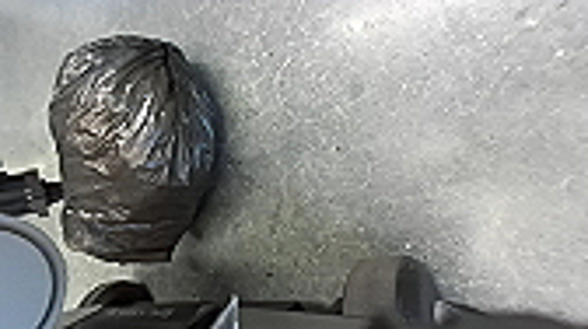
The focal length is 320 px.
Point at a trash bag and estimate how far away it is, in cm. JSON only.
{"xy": [131, 148], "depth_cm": 40.0}
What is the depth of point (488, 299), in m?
0.338
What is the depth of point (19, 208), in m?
0.480
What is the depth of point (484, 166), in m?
0.329
